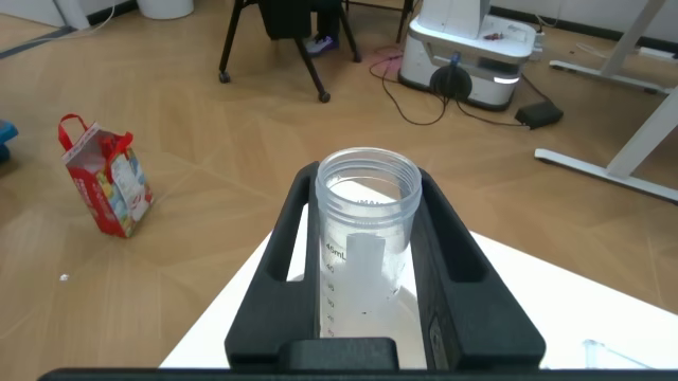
Input: The point at <141, 30>: more than 1 m from the lens or not? (Y/N)
Output: Y
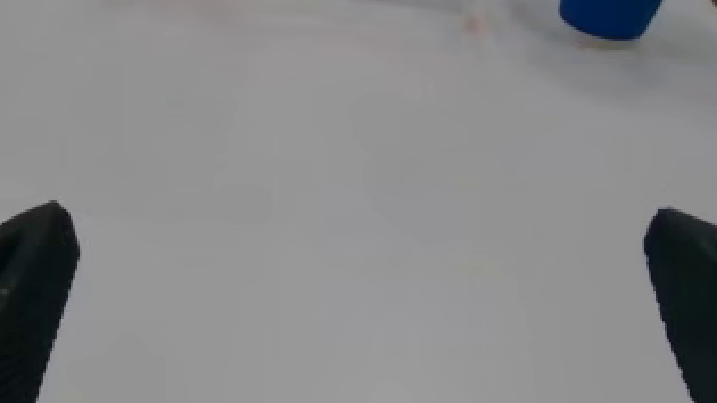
Input: The point at <378, 67>: more than 0.9 m from the lens or not? (Y/N)
Output: N
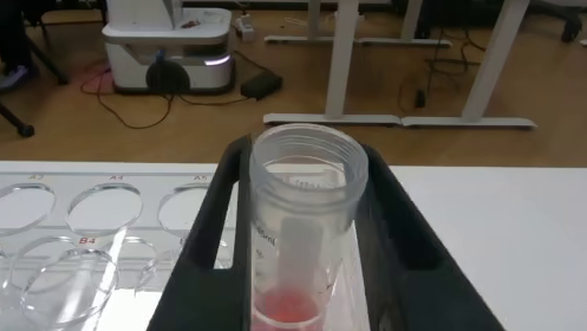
Input: The point at <187, 97>: more than 3.8 m from the lens or not? (Y/N)
Output: N
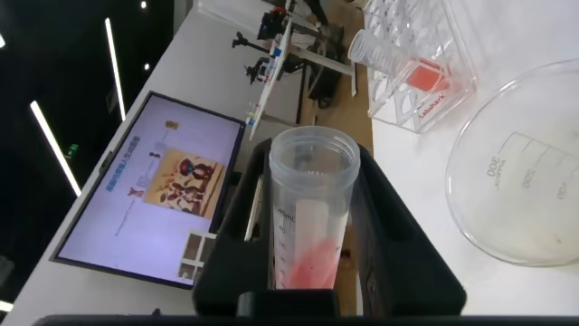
Input: The point at <353, 306>: more than 0.8 m from the lens or not? (Y/N)
Output: Y
